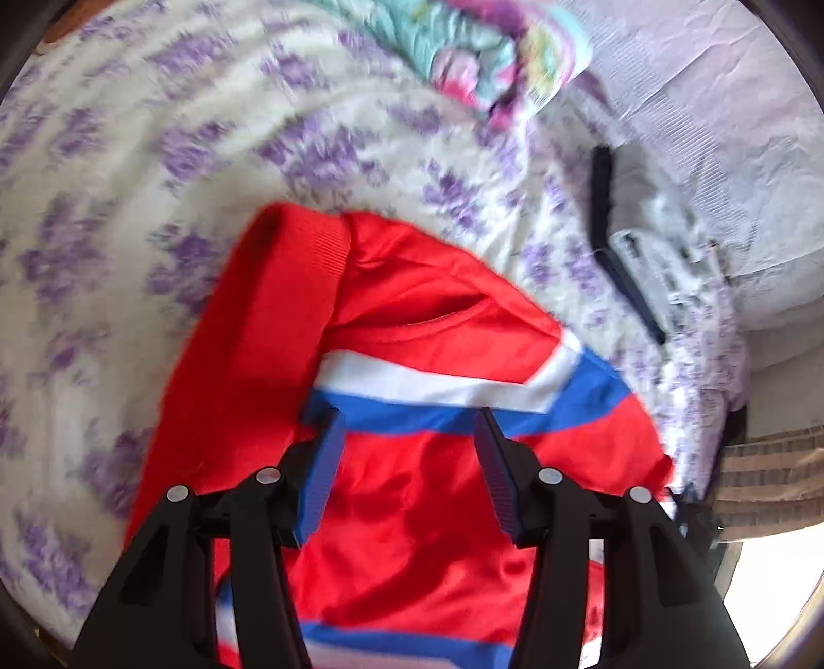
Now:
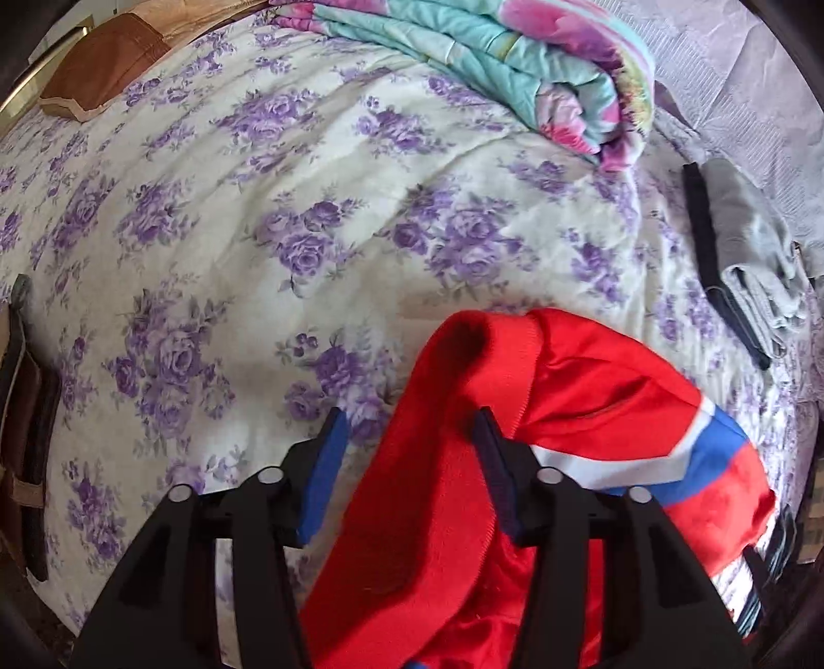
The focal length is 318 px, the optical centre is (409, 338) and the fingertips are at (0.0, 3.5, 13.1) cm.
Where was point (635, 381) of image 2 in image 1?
[469, 295]
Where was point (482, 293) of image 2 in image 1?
[325, 199]
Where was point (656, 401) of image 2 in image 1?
[500, 322]
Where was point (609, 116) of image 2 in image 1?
[504, 77]
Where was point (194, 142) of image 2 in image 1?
[125, 73]
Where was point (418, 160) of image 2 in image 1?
[302, 95]
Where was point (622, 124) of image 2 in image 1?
[516, 85]
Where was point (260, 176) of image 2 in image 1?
[169, 102]
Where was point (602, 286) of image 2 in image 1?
[456, 213]
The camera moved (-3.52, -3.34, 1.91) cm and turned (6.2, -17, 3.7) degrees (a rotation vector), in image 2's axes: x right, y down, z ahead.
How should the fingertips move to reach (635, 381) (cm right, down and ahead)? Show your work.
In image 1: (469, 295)
Lens distortion: too large to triangulate
Estimated depth ≈ 14.6 cm
Right of the camera ≈ 12.9 cm
Down from the camera ≈ 2.4 cm
Offset = (right, down, depth) - fingertips = (12.9, 2.4, 14.6) - (0.0, 3.5, 13.1) = (12.9, -1.1, 1.5) cm
Is that point where the fingertips would close? no
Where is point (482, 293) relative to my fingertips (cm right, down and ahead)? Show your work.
In image 1: (325, 199)
Lens distortion: too large to triangulate
Estimated depth ≈ 14.8 cm
Right of the camera = (x - centre x) * depth / focal length = (482 - 409) * 14.8 / 318 = 3.4 cm
Down from the camera = (y - centre y) * depth / focal length = (293 - 338) * 14.8 / 318 = -2.1 cm
Offset = (right, down, depth) - fingertips = (3.4, -2.1, 14.8) - (0.0, 3.5, 13.1) = (3.4, -5.6, 1.7) cm
Is that point where the fingertips would close? no
